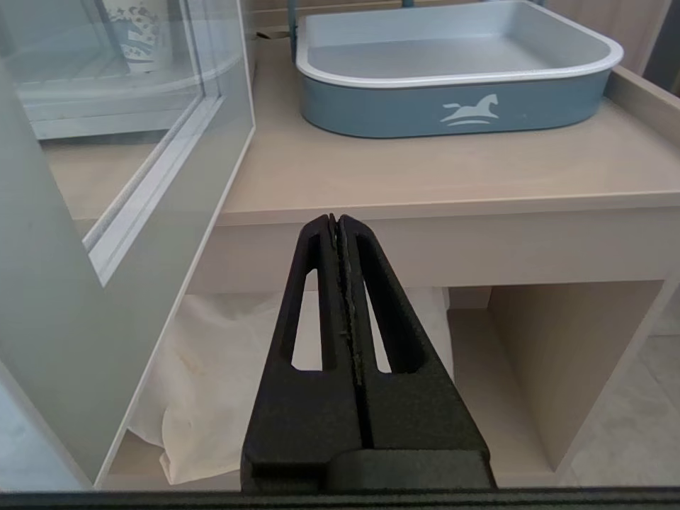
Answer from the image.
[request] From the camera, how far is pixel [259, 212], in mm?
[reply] Approx. 379 mm.
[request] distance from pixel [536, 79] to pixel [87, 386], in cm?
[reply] Approx. 45.1 cm.
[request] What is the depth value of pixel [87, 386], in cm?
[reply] Approx. 15.8 cm.
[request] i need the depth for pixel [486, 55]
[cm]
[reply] Approx. 66.0 cm.
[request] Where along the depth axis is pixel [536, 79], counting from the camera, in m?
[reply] Approx. 0.447 m.
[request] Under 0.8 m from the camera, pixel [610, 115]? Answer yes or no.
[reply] Yes.
